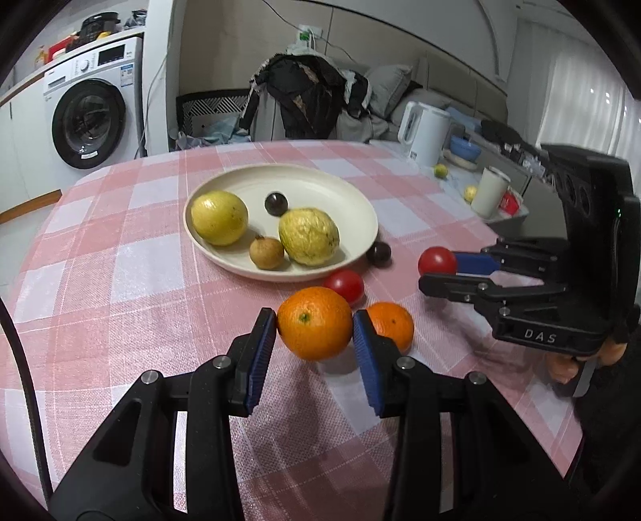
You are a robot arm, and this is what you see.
Now determine: the red tomato @ (345,285) or the white cup @ (491,192), which is farther from the camera?
The white cup

Looking at this photo, what's the depth of the large orange @ (315,323)? Measure in cm. No need to be exact.
13 centimeters

How far into the scene is the white kettle @ (425,134), counting from the camera? Measure in cm. No need to be exact.
93 centimeters

Is the cream plate @ (321,188) nearer than 30 centimeters to the camera or not? True or false?
False

Let me know the depth of the spot at (254,398). Measure in cm. No need to be exact.
7 centimeters

